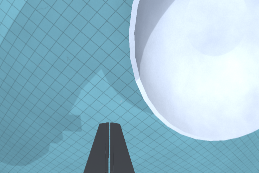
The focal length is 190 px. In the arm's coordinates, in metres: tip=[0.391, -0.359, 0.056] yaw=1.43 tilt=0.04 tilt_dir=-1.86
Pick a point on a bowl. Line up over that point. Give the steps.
Bowl: at (225, 37)
Spot straight below the gripper: (114, 59)
Gap right in the image: about 0.108 m
Gap up in the image: about 0.028 m
Image right, in the arm's axes = (cos(yaw), sin(yaw)) = (cos(1.43), sin(1.43)) = (0.140, 0.990)
Image up, in the arm's axes = (-sin(yaw), cos(yaw)) = (-0.990, 0.140)
Move = gap right * image right + gap up * image up = 0.108 * (0.140, 0.990) + 0.028 * (-0.990, 0.140) = (-0.013, 0.111) m
New position = tip + move = (0.391, -0.359) + (-0.013, 0.111) = (0.378, -0.248) m
Length of the move = sqrt((-0.013)^2 + 0.111^2) = 0.112 m
Lined up to begin with (within 0.02 m)? 0.112 >= 0.02, so no
